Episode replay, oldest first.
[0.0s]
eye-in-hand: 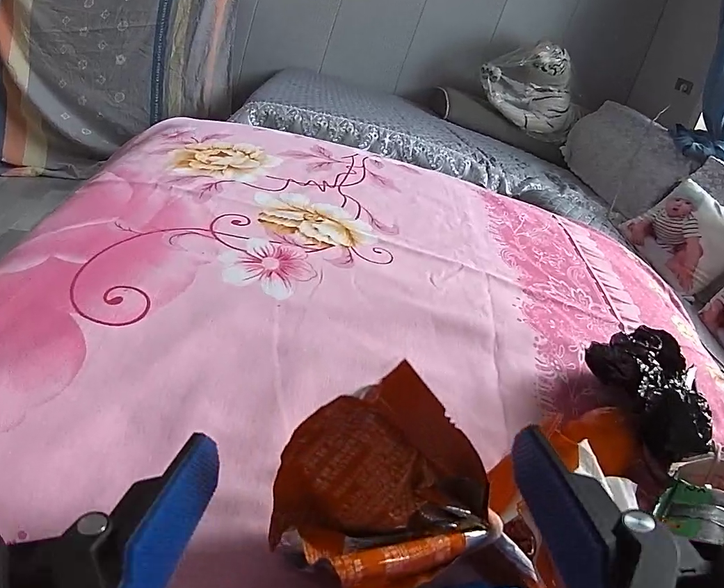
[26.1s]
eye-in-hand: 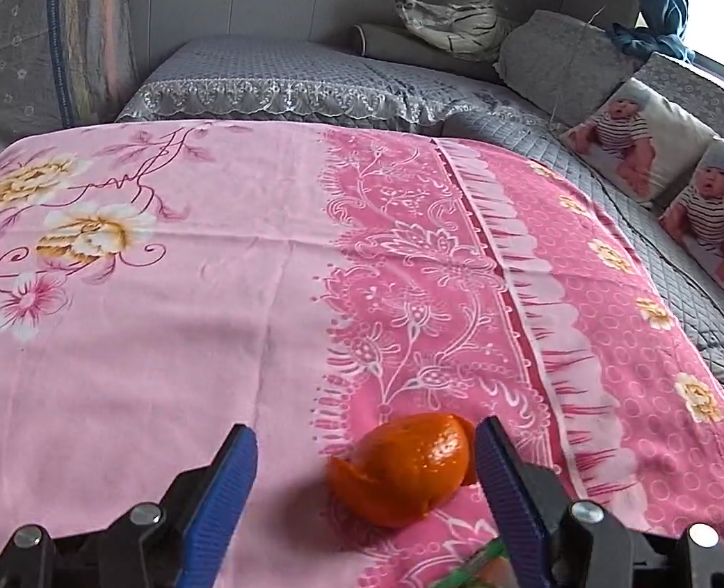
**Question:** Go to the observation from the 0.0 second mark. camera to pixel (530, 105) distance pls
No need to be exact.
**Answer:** Somewhere near 73 in.

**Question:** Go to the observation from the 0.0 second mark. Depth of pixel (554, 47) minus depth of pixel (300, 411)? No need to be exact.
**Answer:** Roughly 58 in farther from the camera.

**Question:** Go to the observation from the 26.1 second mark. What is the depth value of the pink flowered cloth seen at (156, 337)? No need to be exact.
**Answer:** The pink flowered cloth seen at (156, 337) sits about 8 in away.

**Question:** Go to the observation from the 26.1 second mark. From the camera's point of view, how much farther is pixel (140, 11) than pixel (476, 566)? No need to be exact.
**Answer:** by 54 in

